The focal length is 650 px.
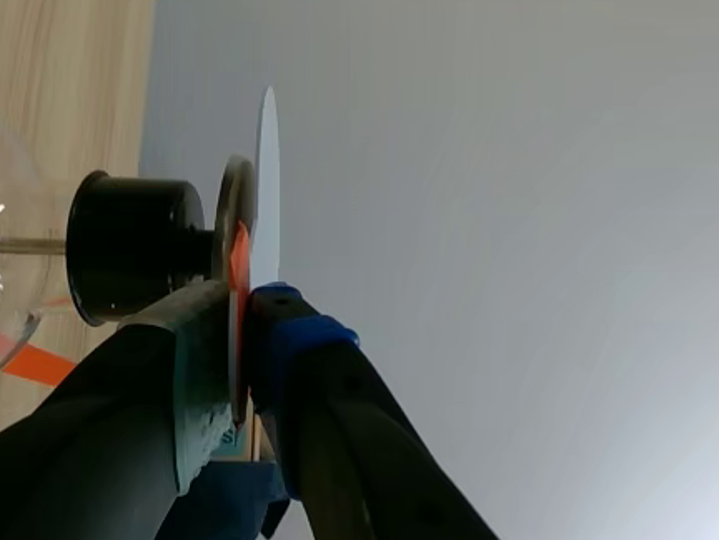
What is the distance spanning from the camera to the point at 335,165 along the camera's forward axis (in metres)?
0.884

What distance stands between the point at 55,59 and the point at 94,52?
0.065 meters

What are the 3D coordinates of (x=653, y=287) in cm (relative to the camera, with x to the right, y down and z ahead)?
(44.4, 2.7, 102.5)

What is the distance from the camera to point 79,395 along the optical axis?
0.266ft

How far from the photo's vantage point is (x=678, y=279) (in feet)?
3.352

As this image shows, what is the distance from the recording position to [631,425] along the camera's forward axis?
114.7 centimetres

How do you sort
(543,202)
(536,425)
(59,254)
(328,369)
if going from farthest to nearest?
(536,425)
(543,202)
(59,254)
(328,369)

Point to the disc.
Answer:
[267, 212]

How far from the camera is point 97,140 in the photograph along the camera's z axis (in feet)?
1.567

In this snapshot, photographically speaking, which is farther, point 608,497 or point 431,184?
point 608,497

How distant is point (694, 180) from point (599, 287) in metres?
0.196

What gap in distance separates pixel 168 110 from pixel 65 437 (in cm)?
81.9

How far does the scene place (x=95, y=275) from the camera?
150 millimetres

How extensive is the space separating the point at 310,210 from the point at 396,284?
6.87 inches

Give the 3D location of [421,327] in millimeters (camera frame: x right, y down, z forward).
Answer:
(94, 89, 1016)

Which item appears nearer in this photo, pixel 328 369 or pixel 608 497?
pixel 328 369

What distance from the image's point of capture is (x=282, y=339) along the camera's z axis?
0.343 ft

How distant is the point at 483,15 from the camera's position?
825mm
